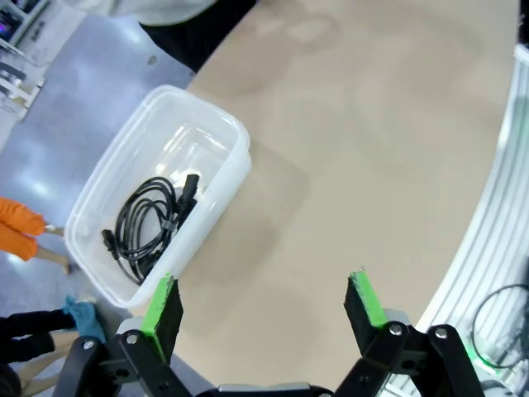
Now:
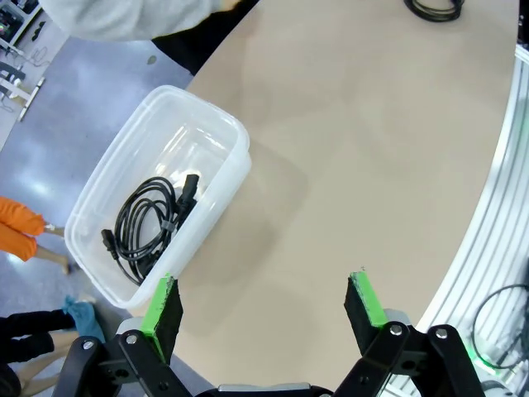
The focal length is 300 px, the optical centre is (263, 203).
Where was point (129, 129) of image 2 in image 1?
[129, 129]
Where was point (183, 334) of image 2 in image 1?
[184, 334]
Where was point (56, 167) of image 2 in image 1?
[56, 167]
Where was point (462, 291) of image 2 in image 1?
[462, 291]
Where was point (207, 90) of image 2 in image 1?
[207, 90]
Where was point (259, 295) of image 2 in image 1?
[259, 295]
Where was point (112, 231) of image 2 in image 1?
[113, 231]
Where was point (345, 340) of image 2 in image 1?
[344, 339]
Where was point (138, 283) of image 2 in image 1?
[139, 283]
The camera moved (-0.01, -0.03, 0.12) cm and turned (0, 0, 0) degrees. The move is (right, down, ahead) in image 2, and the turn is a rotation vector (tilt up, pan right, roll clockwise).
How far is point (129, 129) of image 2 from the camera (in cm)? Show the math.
Match in image 1: (129, 129)
Lens distortion: too large to triangulate
Depth: about 46.2 cm
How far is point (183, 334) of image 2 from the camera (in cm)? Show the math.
Match in image 1: (184, 334)
Lens distortion: too large to triangulate
Depth: about 47.5 cm
